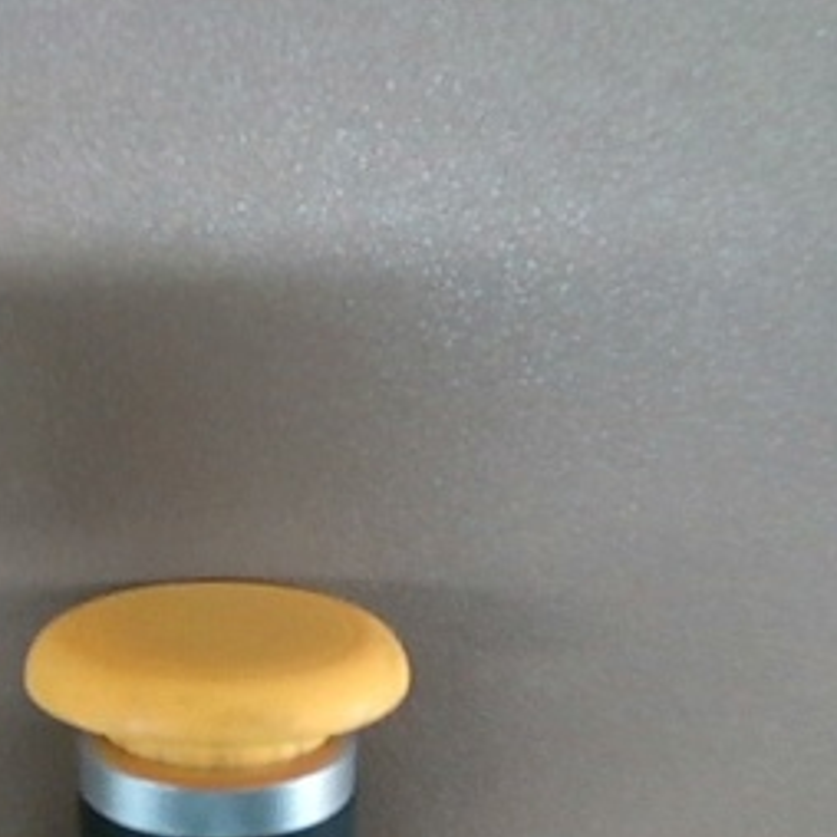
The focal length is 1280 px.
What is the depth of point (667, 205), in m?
0.143
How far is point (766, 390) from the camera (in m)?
0.147
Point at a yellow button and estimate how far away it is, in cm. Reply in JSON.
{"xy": [192, 673], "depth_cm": 12.8}
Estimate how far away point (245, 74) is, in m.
0.137
